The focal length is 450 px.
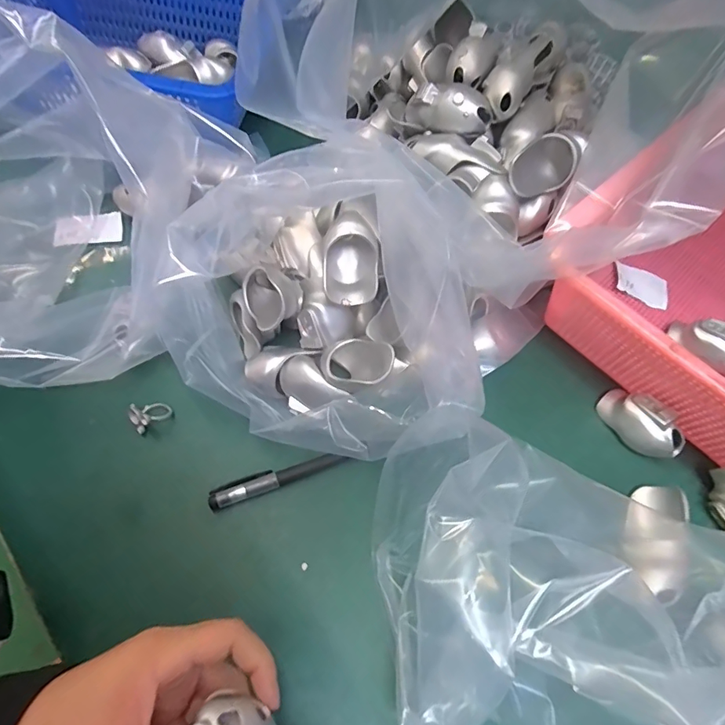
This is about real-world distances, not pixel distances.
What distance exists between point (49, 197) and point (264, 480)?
30.7 cm

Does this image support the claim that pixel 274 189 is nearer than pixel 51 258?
Yes

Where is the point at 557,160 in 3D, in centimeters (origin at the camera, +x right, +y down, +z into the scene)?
(15.2, -15.7, 35.6)

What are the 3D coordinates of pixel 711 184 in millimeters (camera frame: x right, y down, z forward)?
(202, -103, 265)

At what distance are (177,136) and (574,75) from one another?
33.9cm

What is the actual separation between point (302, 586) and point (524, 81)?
42.4 cm

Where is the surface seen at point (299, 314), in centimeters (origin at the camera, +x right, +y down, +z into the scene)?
(-4.4, -3.3, 31.4)

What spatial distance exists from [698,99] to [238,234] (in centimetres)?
29.8

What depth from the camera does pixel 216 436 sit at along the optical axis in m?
0.315

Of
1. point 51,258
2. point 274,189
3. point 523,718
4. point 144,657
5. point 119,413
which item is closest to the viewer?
point 144,657

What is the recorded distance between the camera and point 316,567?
283 millimetres

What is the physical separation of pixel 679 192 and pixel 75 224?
0.447 m

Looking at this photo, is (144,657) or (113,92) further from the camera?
(113,92)

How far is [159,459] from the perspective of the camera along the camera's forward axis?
307mm

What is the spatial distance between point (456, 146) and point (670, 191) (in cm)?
15.5

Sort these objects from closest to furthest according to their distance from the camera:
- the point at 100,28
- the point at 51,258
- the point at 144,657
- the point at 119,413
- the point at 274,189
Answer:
the point at 144,657
the point at 274,189
the point at 119,413
the point at 51,258
the point at 100,28

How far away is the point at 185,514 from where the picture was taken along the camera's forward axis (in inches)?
11.44

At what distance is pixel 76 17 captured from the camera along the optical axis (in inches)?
19.16

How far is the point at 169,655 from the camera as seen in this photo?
192 millimetres

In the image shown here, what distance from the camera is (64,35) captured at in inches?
10.02

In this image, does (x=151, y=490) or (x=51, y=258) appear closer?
(x=151, y=490)

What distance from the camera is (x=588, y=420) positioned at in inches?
13.89

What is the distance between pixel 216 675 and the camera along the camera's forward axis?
0.692 ft
